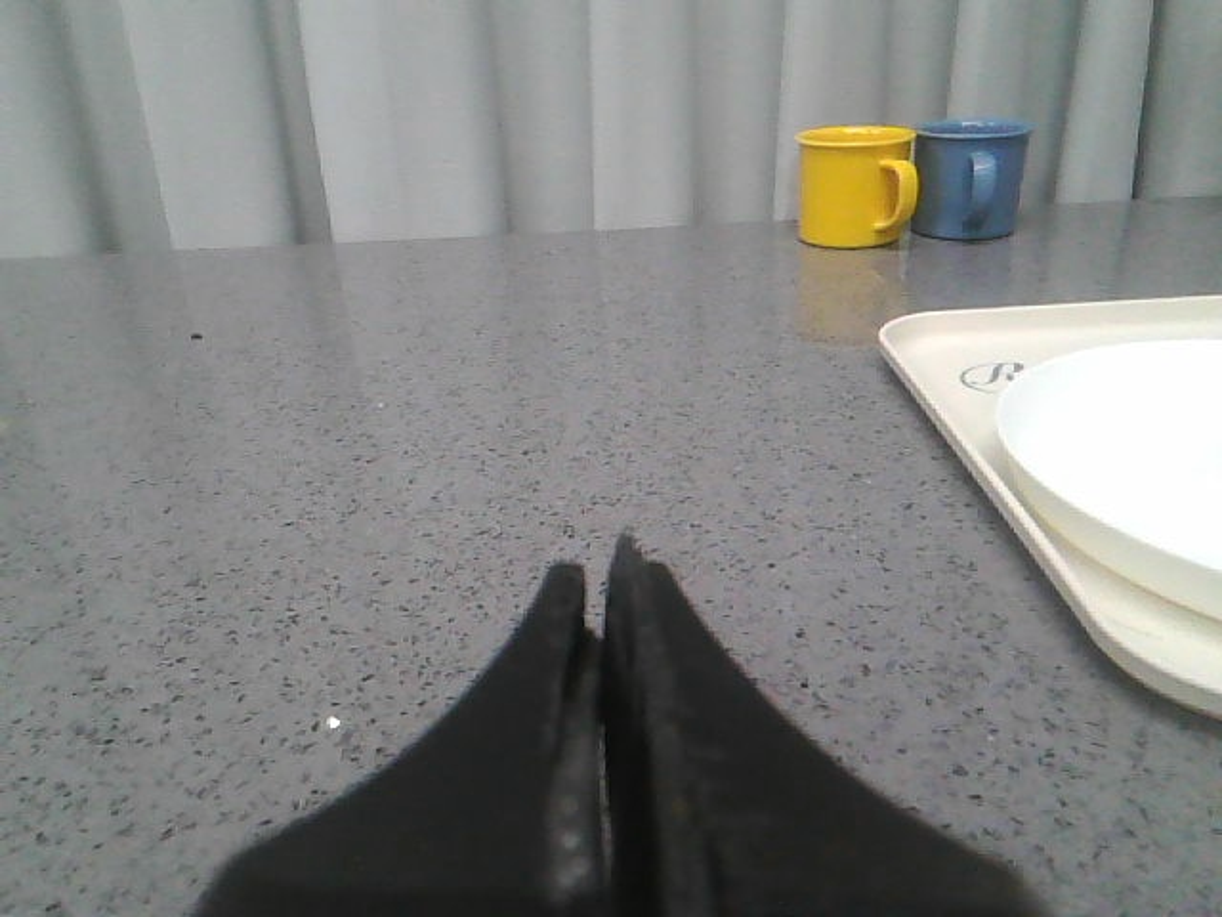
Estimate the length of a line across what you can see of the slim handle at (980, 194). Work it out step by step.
Actual span ≈ 4.4 cm
Opposite edges: (978, 223), (985, 151)
Span in the image = √((985 − 978)² + (223 − 151)²) = 72 px
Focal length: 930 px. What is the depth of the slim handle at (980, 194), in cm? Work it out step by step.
Distance = focal length × actual span / span in the image = 930 × 4.4 / 72 = 56.8 cm
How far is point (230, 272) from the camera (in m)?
0.644
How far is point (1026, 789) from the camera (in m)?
0.194
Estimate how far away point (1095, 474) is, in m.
0.308
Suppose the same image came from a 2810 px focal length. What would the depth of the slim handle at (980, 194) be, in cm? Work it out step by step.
Distance = focal length × actual span / span in the image = 2810 × 4.4 / 72 = 171.7 cm
